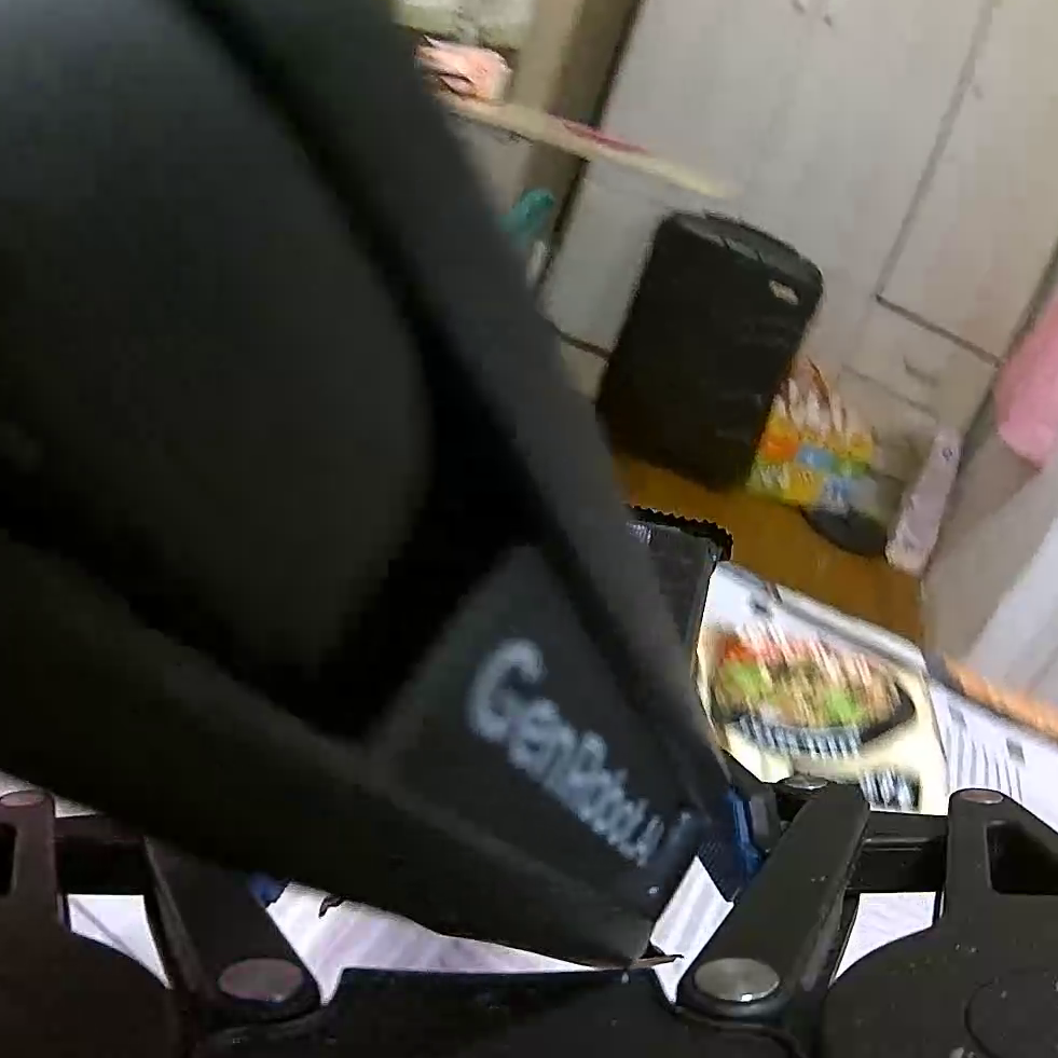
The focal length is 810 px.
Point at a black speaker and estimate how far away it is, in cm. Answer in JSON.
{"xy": [722, 312], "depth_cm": 150.7}
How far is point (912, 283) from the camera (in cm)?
154.4
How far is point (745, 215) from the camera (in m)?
1.580
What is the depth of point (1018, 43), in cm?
117.9
